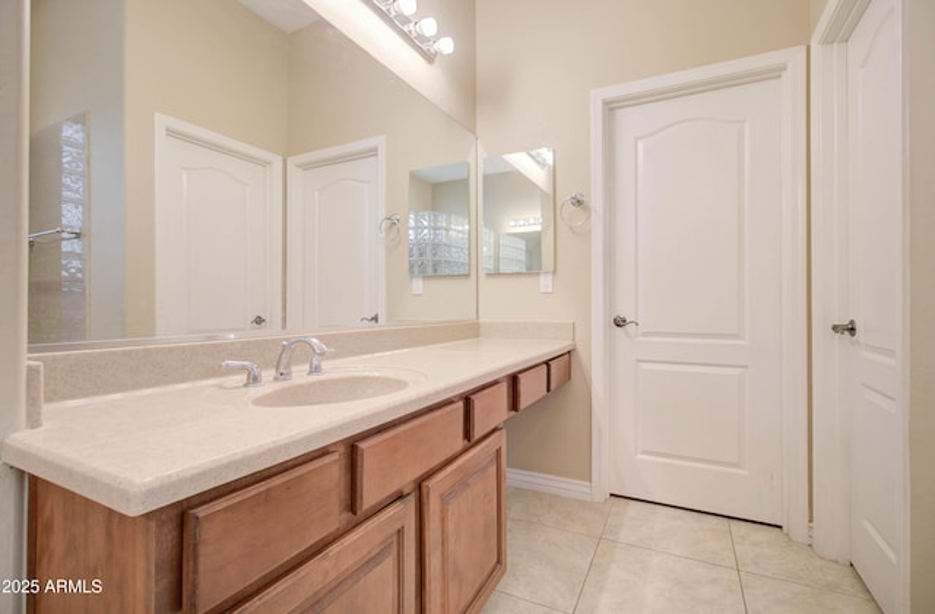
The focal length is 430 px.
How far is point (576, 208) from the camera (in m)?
2.115
